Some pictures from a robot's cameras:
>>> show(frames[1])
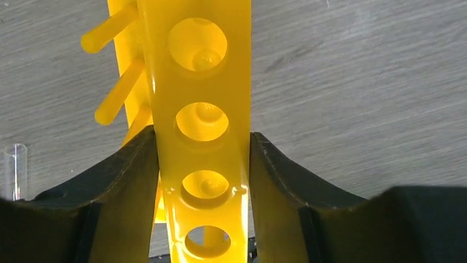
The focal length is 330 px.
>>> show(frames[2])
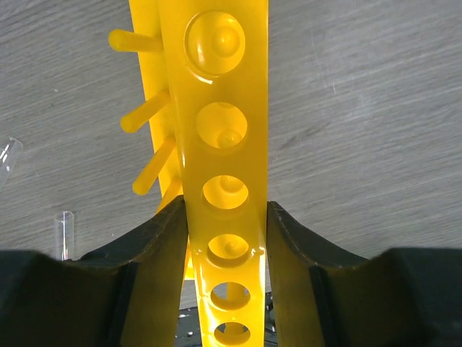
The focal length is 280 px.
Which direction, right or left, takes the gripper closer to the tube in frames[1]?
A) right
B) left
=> B
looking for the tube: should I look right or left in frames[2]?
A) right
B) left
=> B
